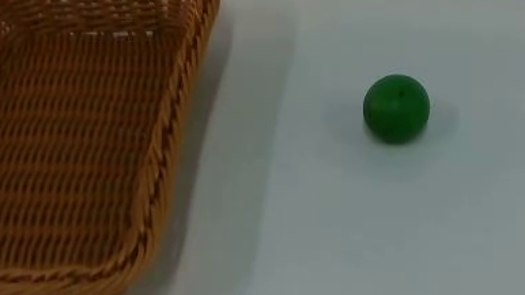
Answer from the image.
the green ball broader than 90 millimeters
no
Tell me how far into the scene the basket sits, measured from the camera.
530 millimeters
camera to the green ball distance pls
530 millimeters
